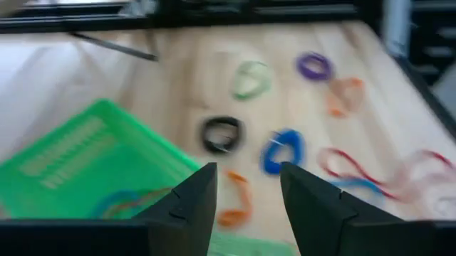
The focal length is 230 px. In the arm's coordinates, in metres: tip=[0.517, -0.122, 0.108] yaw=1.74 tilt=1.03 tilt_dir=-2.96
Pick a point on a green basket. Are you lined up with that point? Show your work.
Green basket: at (102, 156)
Going straight down, the gripper lands at: (245, 236)
Error right in the picture ≈ -0.154 m
Error up in the picture ≈ 0.083 m
Picture right, in the arm's axes = (cos(yaw), sin(yaw)) = (cos(1.74), sin(1.74)) = (-0.168, 0.986)
Picture up, in the arm's axes = (-sin(yaw), cos(yaw)) = (-0.986, -0.168)
Move = error right × picture right + error up × picture up = -0.154 × (-0.168, 0.986) + 0.083 × (-0.986, -0.168) = (-0.056, -0.166) m
New position = tip + move = (0.517, -0.122) + (-0.056, -0.166) = (0.461, -0.288) m
Length of the move = √((-0.056)² + (-0.166)²) = 0.175 m
Lined up (within 0.02 m)? 0.175 ≥ 0.02, so no
